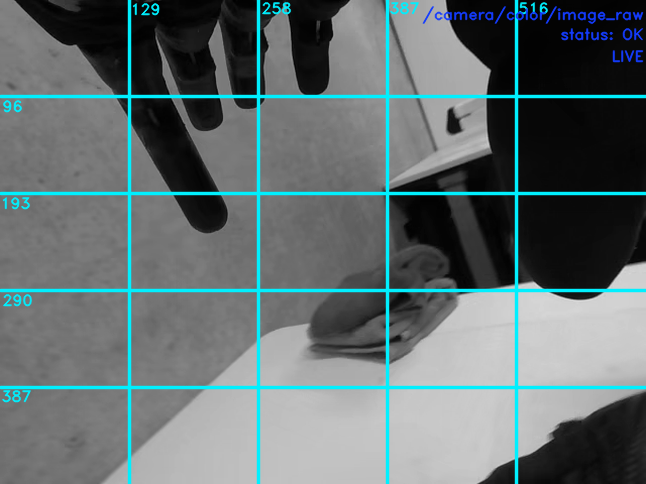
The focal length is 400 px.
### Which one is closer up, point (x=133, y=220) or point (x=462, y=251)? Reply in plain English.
Looking at point (x=133, y=220) and point (x=462, y=251), what sits nearer the lens is point (x=133, y=220).

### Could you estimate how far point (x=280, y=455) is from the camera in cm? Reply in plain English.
Relative to the camera, point (x=280, y=455) sits at a depth of 46 cm.

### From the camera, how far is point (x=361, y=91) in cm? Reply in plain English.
The distance from the camera to point (x=361, y=91) is 180 cm.

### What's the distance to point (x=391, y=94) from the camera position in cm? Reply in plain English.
Looking through the camera, point (x=391, y=94) is about 214 cm away.

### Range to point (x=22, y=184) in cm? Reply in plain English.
Seen from the camera, point (x=22, y=184) lies at a depth of 59 cm.

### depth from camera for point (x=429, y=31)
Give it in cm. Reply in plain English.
Point (x=429, y=31) appears at a camera distance of 229 cm.

